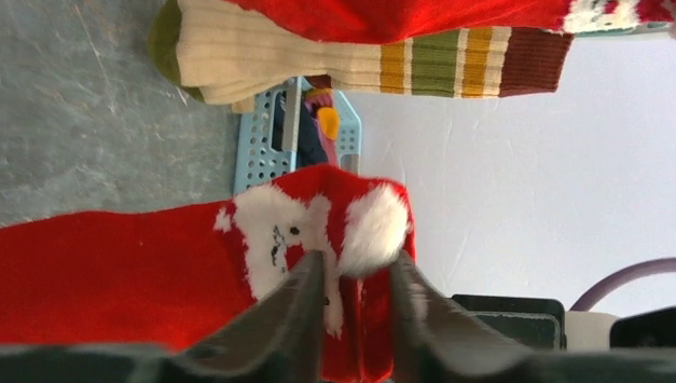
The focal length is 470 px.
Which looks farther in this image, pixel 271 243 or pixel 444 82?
pixel 444 82

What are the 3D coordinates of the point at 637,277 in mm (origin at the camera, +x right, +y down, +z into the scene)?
(456, 131, 680)

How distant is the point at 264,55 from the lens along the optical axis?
35.0cm

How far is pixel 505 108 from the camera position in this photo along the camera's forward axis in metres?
0.779

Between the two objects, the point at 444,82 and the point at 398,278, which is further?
the point at 444,82

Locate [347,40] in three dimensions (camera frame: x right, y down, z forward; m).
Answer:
(0.005, -0.080, 0.249)

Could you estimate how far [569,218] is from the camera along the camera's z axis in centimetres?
72.1

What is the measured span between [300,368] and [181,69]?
1.013 feet

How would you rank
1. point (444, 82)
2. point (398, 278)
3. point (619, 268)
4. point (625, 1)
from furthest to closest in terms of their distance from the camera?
point (619, 268) > point (444, 82) > point (625, 1) > point (398, 278)

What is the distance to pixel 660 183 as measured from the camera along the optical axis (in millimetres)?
690

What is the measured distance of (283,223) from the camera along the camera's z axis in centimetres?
16.2

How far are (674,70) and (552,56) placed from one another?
571 millimetres

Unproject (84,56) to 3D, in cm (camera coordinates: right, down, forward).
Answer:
(-19.4, -10.3, 36.9)

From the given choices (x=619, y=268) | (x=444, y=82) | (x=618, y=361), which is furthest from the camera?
(x=619, y=268)

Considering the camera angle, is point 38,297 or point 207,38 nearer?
point 38,297

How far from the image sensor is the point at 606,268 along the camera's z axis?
695 mm

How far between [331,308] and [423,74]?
233 mm

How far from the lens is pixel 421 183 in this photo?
79.8 cm

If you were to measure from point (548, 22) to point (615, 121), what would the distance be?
1.975ft

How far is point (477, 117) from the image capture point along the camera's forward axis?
0.790 meters

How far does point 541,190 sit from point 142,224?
69.1 centimetres

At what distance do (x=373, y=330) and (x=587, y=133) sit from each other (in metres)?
0.723

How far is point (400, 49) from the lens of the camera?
0.327 m
